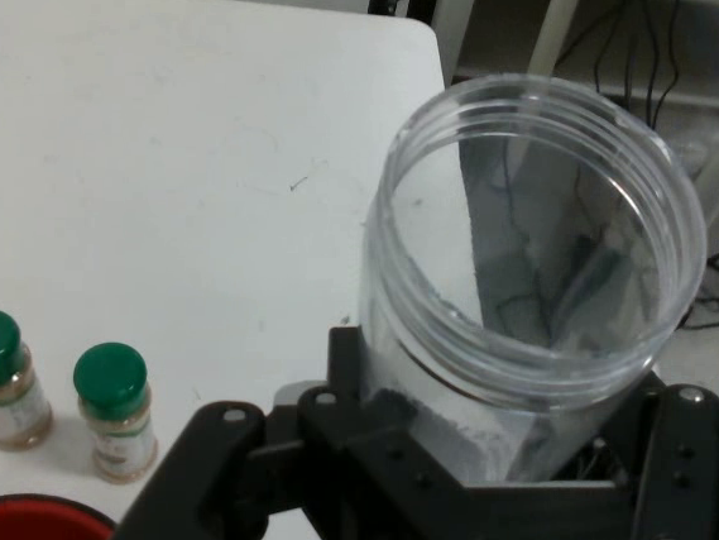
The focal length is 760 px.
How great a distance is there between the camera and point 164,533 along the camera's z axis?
0.11 metres

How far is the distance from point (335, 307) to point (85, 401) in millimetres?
217

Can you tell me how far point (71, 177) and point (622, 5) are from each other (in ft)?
3.25

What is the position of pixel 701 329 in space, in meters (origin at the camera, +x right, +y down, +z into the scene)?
(0.586, 0.102, 1.328)

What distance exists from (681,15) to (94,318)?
1378 millimetres

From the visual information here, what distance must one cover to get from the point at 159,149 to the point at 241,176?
74 millimetres

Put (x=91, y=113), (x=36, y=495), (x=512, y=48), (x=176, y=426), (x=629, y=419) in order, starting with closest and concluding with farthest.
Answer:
1. (x=629, y=419)
2. (x=36, y=495)
3. (x=176, y=426)
4. (x=91, y=113)
5. (x=512, y=48)

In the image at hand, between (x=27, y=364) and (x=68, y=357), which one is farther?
(x=68, y=357)

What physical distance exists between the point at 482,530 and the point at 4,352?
0.36m

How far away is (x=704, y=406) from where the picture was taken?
0.456ft

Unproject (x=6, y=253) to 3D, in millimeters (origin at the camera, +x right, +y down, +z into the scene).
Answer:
(-257, -12, 558)

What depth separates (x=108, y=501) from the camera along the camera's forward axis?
17.99 inches

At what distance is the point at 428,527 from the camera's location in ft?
0.33

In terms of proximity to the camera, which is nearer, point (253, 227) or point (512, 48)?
point (253, 227)

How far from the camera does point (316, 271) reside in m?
0.59

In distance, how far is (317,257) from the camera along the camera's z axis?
1.961 feet

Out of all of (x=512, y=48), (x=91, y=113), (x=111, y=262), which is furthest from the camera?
(x=512, y=48)

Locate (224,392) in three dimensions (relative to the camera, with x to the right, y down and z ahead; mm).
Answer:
(-91, 83, 512)

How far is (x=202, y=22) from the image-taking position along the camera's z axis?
30.26 inches

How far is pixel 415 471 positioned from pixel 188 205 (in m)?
0.53

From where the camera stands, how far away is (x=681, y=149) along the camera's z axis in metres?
1.53

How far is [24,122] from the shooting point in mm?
644

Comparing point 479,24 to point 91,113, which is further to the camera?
point 479,24
